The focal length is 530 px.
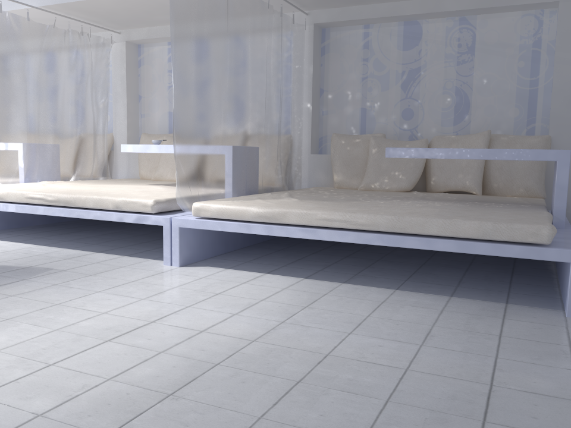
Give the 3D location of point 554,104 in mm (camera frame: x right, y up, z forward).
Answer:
(2069, 841, 4055)

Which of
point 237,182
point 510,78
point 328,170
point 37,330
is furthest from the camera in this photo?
point 328,170

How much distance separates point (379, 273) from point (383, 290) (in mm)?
424

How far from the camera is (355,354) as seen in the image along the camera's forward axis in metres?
1.84

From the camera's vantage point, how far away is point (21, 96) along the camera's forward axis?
469 cm

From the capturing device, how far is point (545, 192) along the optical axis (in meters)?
4.01

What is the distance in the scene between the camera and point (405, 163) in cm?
438

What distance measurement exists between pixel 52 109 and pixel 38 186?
127 cm

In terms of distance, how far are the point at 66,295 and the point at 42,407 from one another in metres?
1.18

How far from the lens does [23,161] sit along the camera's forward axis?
4741 millimetres

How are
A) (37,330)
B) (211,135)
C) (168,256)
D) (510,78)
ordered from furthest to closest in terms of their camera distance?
(510,78) > (211,135) > (168,256) > (37,330)

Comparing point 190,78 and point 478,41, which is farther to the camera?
point 478,41

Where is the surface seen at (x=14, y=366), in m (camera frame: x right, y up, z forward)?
(-0.87, -0.49, 1.69)

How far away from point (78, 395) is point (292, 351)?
0.71m

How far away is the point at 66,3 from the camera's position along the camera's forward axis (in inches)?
188

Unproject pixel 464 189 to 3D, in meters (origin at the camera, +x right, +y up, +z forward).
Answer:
(1.42, 0.19, 4.17)

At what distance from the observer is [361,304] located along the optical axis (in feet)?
8.08

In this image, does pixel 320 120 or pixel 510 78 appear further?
pixel 320 120

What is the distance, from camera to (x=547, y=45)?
4214 mm

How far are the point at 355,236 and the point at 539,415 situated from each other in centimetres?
139

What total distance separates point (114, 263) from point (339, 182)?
7.08 ft

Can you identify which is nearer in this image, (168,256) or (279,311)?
(279,311)

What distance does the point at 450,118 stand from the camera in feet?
15.0
